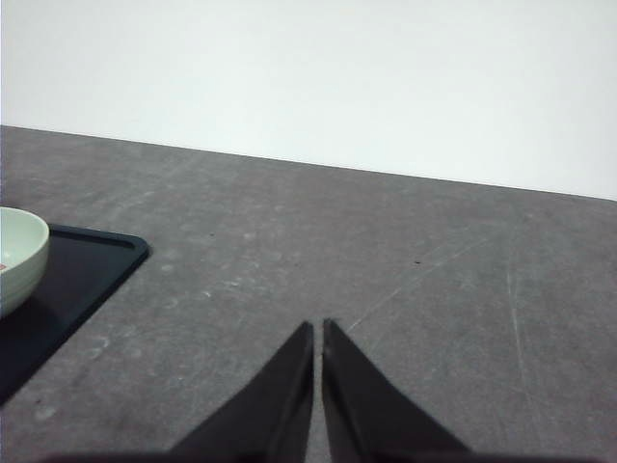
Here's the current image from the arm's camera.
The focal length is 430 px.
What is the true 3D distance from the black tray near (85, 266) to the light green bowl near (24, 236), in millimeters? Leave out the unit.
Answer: 60
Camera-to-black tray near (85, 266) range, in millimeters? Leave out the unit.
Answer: 397
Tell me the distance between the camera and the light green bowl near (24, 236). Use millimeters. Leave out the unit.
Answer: 350
